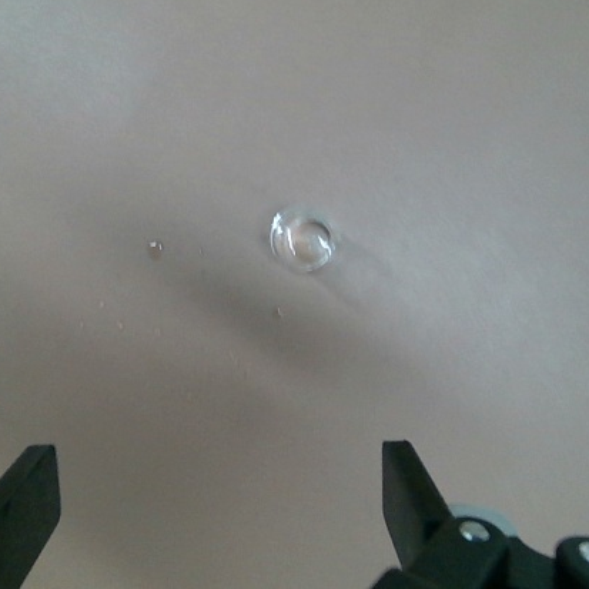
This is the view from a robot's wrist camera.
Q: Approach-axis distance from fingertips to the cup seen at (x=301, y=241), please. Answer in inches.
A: 13 in
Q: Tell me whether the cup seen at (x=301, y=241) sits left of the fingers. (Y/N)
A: N
